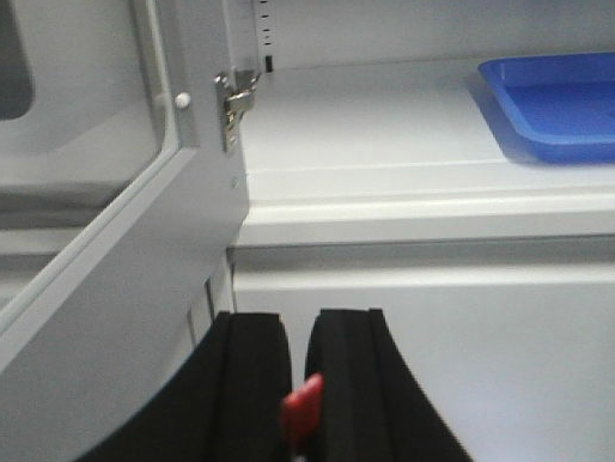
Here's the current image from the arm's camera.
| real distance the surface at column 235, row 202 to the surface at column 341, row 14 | 0.472 m. |
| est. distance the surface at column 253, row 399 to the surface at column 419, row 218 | 0.416 m. |
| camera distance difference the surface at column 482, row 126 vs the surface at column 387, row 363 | 0.536 m. |
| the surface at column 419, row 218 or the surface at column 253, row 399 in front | The surface at column 253, row 399. |
